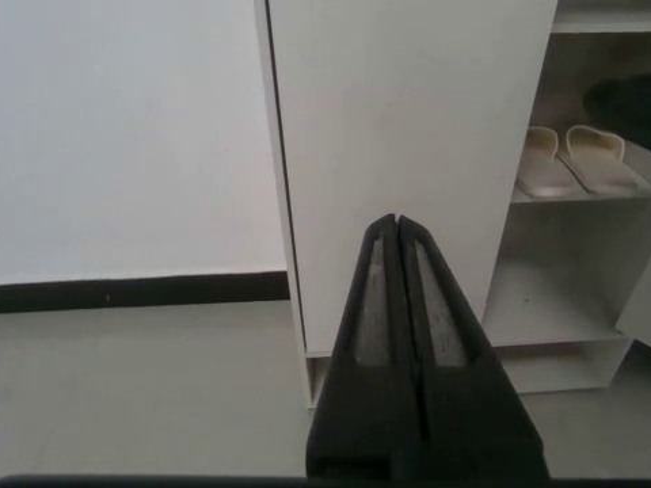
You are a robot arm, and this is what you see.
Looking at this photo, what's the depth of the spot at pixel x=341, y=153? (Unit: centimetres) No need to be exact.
Around 42 centimetres
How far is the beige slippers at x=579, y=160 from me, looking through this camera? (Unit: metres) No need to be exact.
Around 0.58 metres
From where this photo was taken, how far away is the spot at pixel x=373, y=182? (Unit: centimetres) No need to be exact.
Around 44 centimetres
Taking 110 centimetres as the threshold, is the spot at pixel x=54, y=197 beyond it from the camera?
No
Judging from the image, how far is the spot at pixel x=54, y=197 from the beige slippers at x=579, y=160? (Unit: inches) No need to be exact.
Around 31 inches
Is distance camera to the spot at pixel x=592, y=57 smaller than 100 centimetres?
Yes
